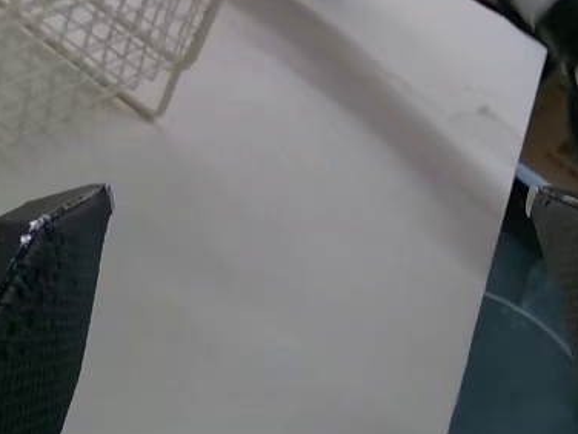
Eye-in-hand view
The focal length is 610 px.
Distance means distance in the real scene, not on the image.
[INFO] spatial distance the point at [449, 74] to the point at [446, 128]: 0.092 m
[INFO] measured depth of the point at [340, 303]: 0.276 m
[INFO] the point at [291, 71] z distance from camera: 0.392 m
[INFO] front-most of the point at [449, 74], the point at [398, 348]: The point at [398, 348]
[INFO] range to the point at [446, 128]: 0.440 m
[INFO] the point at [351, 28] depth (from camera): 0.480 m
